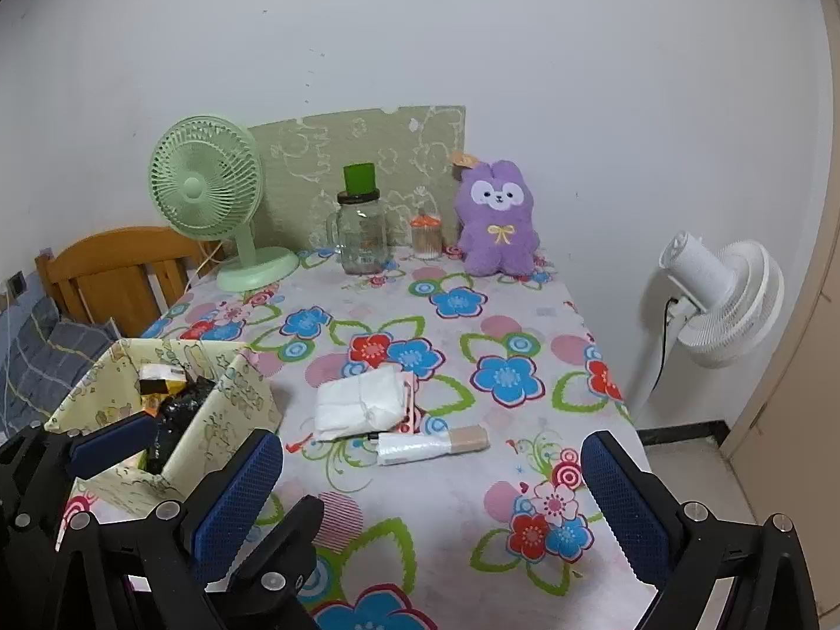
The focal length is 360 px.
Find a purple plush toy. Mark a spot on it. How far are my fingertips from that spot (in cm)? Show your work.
Where the fingertips would meet: at (433, 430), depth ~ 12.9 cm
Purple plush toy: at (493, 202), depth ~ 56.7 cm
Forward = object depth - fingertip depth = 56.7 - 12.9 = 43.8 cm
Right of the fingertips ~ 10.4 cm
Down from the fingertips ~ -24.8 cm
Total distance = sqrt(forward**2 + right**2 + down**2) = sqrt(43.8**2 + 10.4**2 + (-24.8)**2) = 51.4 cm
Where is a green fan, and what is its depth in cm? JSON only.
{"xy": [206, 173], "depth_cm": 42.7}
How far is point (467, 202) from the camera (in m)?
0.586
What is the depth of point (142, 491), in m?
0.165
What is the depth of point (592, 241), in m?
0.696
